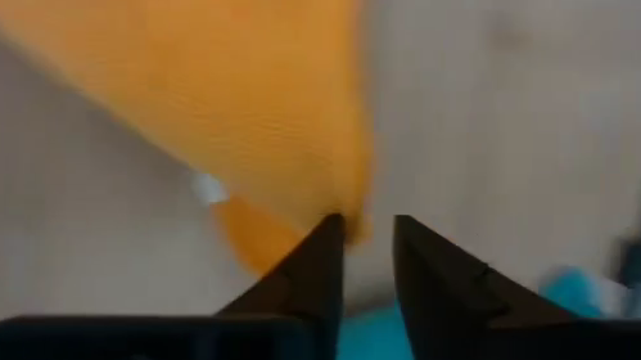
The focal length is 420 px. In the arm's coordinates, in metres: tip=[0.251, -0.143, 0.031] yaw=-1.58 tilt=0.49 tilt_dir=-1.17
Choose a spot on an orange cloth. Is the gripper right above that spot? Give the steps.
Orange cloth: at (192, 21)
Where the gripper would land: (316, 201)
Offset right in the picture ≈ -0.040 m
Offset up in the picture ≈ 0.056 m
Picture right, in the arm's axes = (cos(yaw), sin(yaw)) = (cos(-1.58), sin(-1.58)) = (-0.009, -1.000)
Picture up, in the arm's axes = (-sin(yaw), cos(yaw)) = (1.000, -0.009)
Move = offset right · picture right + offset up · picture up = -0.040 · (-0.009, -1.000) + 0.056 · (1.000, -0.009) = (0.056, 0.039) m
New position = tip + move = (0.251, -0.143) + (0.056, 0.039) = (0.307, -0.104) m
Distance to move = √(0.056² + 0.039²) = 0.068 m
Lined up (within 0.02 m)? 0.068 ≥ 0.02, so no
